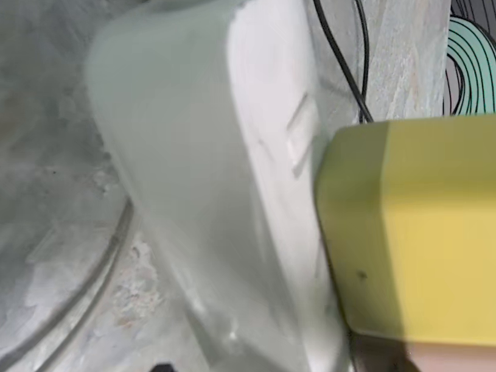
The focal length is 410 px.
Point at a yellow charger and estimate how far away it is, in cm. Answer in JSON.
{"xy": [456, 206], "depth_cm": 7.3}
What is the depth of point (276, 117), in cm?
7.0
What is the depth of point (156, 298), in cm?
14.7
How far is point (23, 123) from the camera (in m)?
0.10
